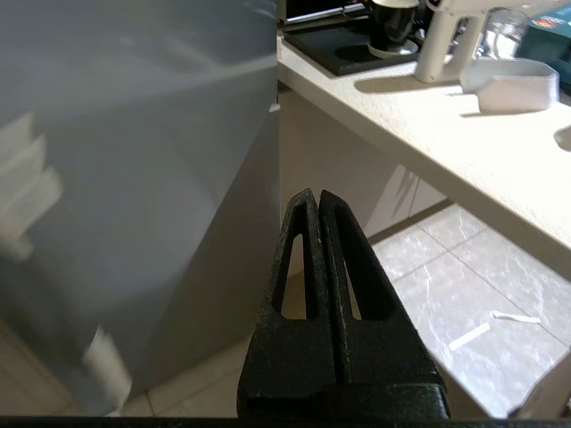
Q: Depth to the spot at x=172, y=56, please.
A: About 603 mm
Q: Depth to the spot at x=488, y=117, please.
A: About 632 mm
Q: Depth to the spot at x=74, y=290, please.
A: About 764 mm
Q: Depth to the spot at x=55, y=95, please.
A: About 545 mm
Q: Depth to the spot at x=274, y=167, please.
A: About 873 mm
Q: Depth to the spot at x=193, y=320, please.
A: About 1047 mm
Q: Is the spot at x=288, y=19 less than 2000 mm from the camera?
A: Yes
